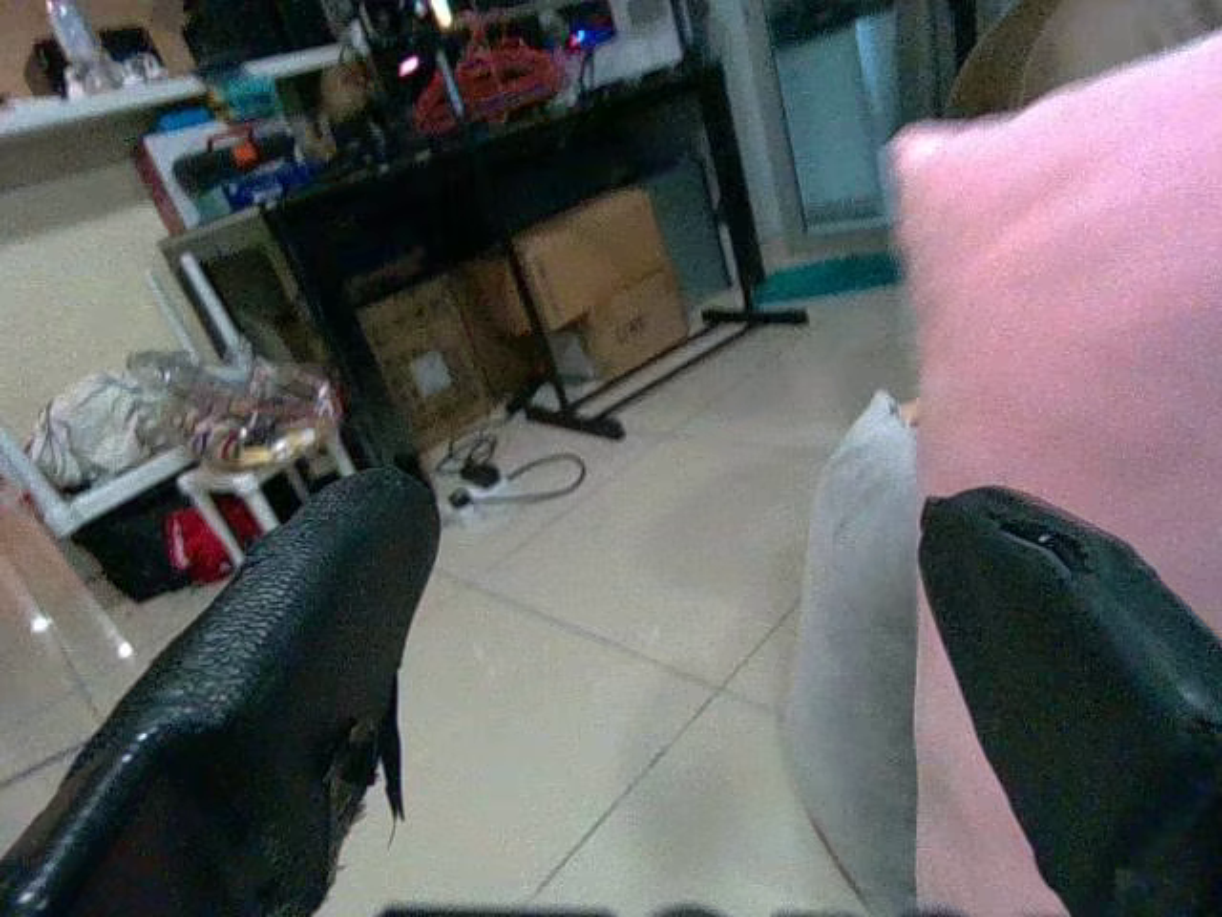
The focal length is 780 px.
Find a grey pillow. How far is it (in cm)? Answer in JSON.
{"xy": [854, 660], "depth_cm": 61.1}
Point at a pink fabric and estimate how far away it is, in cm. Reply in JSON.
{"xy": [1062, 220], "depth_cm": 24.4}
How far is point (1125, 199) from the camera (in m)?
0.23
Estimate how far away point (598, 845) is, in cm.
81.7
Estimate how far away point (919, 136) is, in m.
0.31
